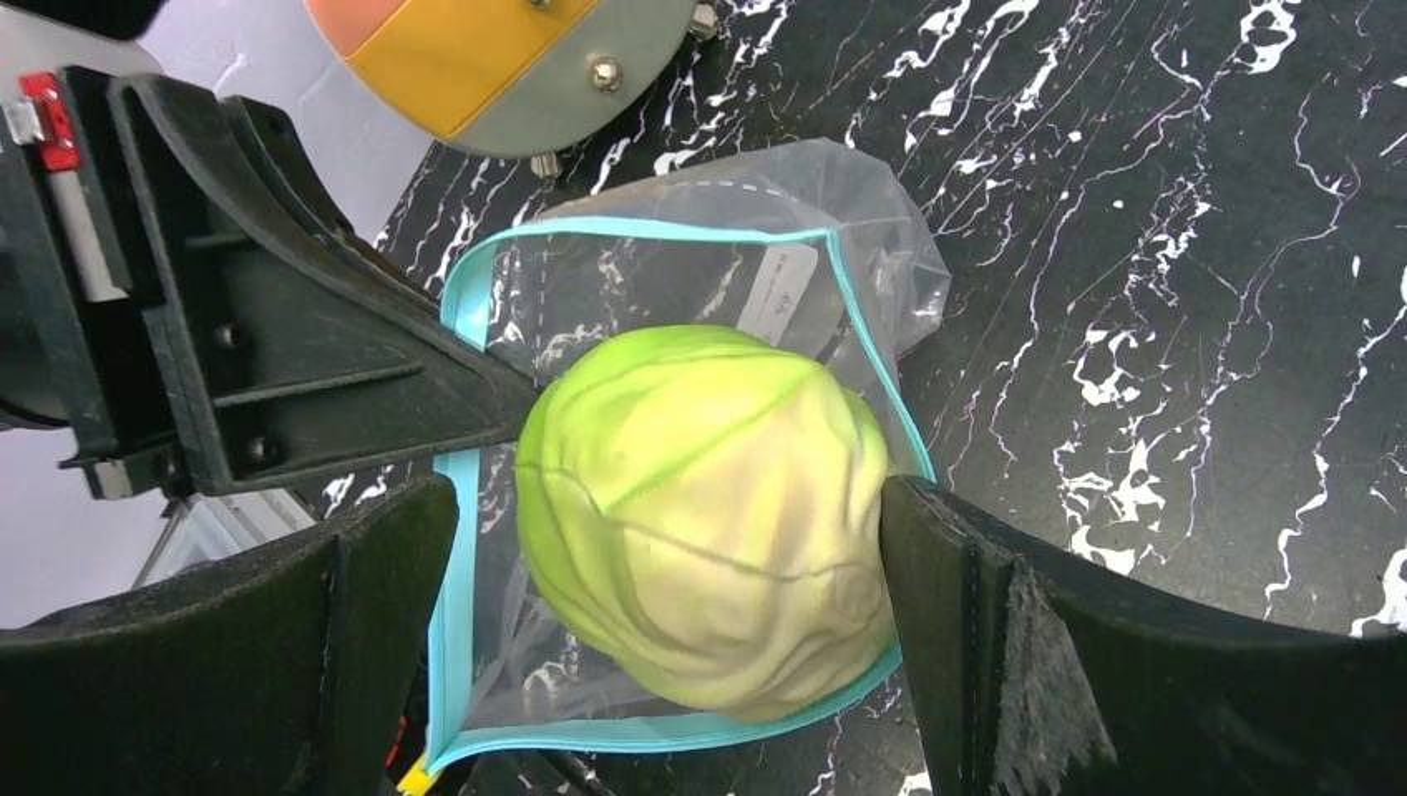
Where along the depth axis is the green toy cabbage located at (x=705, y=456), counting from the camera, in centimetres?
13.6
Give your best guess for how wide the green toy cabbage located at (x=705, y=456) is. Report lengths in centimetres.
7.6
